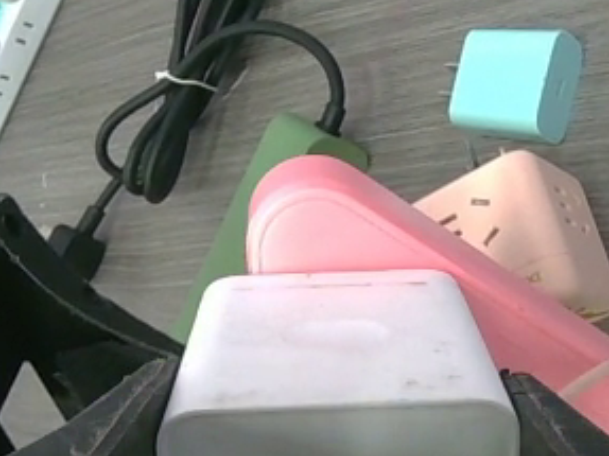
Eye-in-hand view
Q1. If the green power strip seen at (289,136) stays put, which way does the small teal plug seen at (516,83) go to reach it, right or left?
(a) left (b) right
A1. (a)

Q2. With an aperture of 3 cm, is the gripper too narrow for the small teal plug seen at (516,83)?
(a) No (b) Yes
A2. (b)

